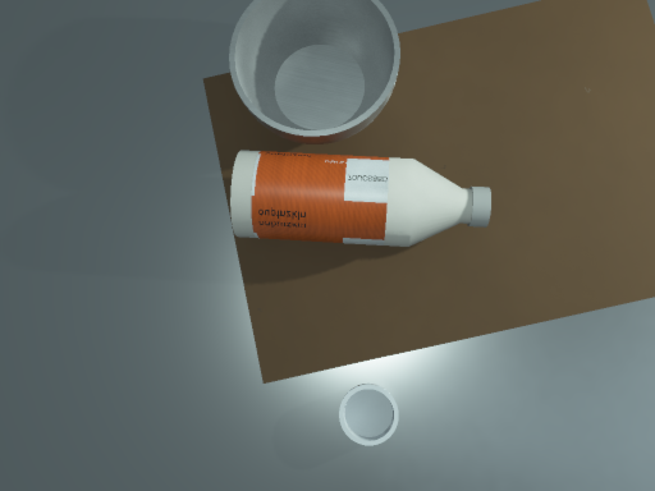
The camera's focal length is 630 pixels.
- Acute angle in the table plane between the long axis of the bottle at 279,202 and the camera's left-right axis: 4 degrees
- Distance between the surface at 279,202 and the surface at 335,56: 15.4 cm
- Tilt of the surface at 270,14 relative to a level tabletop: 80 degrees
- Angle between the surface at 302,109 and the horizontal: 0 degrees
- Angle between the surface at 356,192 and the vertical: 87 degrees
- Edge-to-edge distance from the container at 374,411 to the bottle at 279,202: 10.4 cm
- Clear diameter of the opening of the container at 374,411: 3.7 cm
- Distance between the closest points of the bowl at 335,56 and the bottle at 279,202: 0.7 cm
